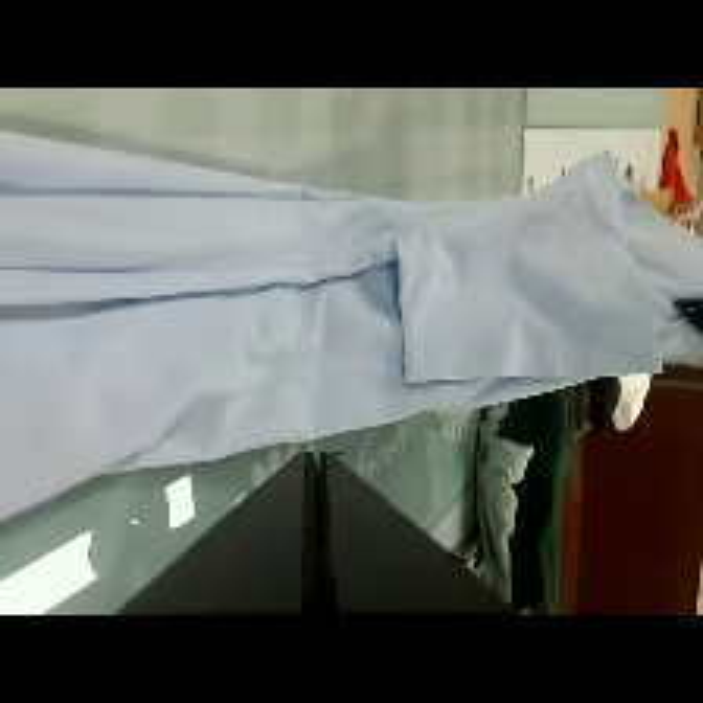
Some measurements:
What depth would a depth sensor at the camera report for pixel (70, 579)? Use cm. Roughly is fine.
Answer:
about 33 cm
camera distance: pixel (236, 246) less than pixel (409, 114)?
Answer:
yes
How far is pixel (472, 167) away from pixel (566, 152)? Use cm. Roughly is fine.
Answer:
about 38 cm
